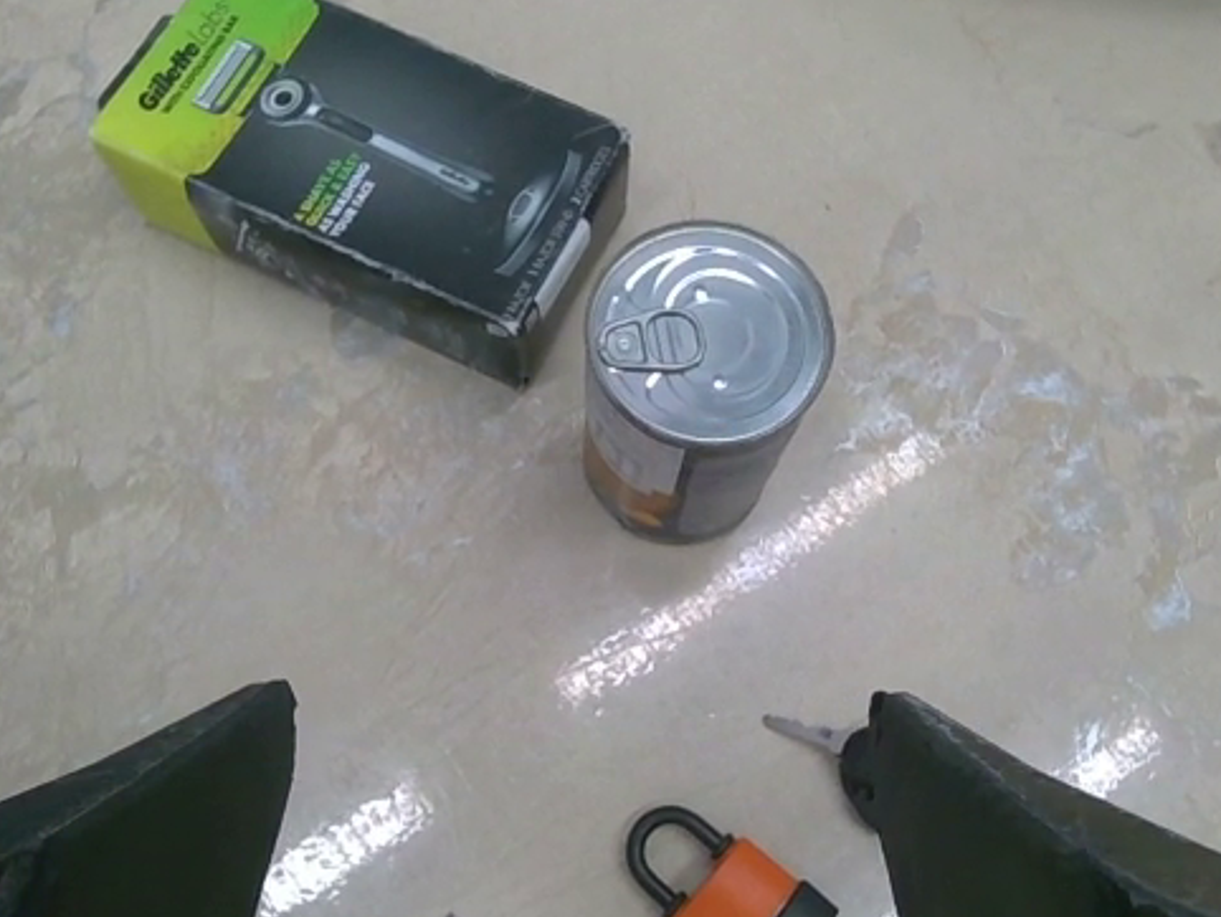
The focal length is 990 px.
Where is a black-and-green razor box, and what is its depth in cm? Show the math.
Pixel: (363, 148)
Edges: (130, 59), (585, 264)
Size in the image = sqrt((585 - 130)^2 + (264 - 59)^2) = 499 px
Actual size ≈ 19.2 cm
Distance from the camera = focal length * actual size / size in the image = 990 * 19.2 / 499 = 38.1 cm
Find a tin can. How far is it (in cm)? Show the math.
Pixel: (705, 376)
Edges: (585, 319), (792, 436)
Size in the image = sqrt((792 - 585)^2 + (436 - 319)^2) = 238 px
Actual size ≈ 7.1 cm
Distance from the camera = focal length * actual size / size in the image = 990 * 7.1 / 238 = 29.5 cm
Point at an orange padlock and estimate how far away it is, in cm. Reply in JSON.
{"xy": [743, 915], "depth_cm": 33.0}
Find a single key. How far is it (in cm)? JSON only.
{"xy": [814, 735], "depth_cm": 36.8}
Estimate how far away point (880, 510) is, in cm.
39.6
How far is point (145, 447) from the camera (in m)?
0.39
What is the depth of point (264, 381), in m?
0.40
